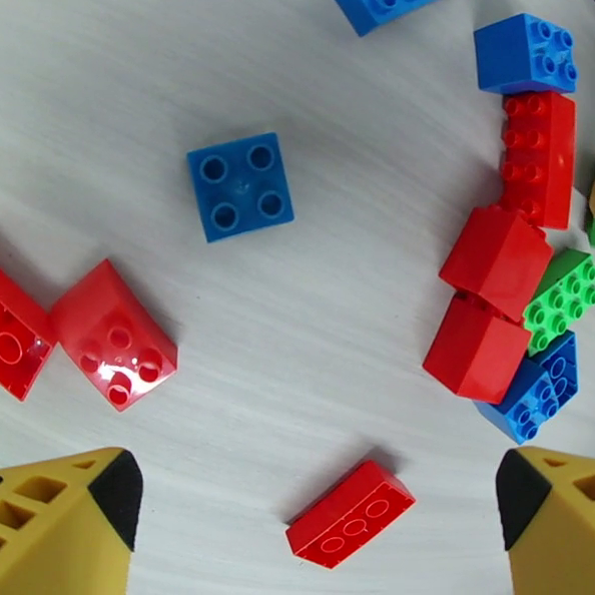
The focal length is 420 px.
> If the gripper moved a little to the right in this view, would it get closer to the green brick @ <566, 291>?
Yes.
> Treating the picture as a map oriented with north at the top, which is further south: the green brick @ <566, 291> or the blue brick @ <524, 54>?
The green brick.
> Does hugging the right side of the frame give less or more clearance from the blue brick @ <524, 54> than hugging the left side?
Less.
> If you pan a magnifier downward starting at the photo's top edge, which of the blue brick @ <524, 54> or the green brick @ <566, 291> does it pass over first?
The blue brick.
